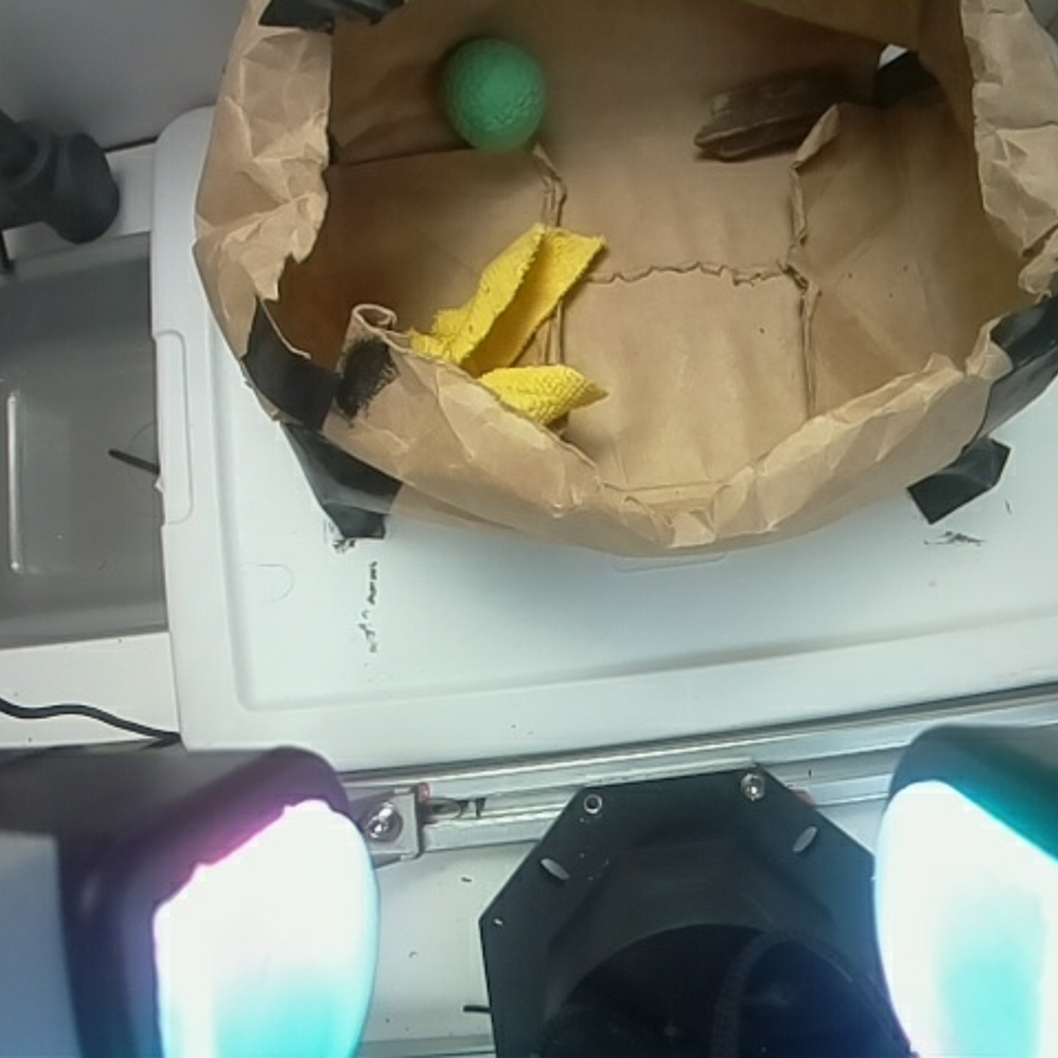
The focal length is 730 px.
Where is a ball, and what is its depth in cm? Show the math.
Pixel: (494, 95)
Edge pixels: (439, 94), (547, 94)
Span in the image = 547 - 439 = 108 px
True span ≈ 4.1 cm
Distance from the camera = focal length · true span / span in the image = 730 · 4.1 / 108 = 27.7 cm
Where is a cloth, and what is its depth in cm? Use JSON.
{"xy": [512, 307], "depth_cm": 28.2}
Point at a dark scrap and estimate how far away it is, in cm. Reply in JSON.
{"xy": [774, 117], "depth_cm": 28.4}
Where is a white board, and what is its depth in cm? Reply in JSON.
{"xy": [651, 640], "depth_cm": 29.0}
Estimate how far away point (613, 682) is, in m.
0.289
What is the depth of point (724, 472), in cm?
28.9
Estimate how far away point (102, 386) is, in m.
0.321
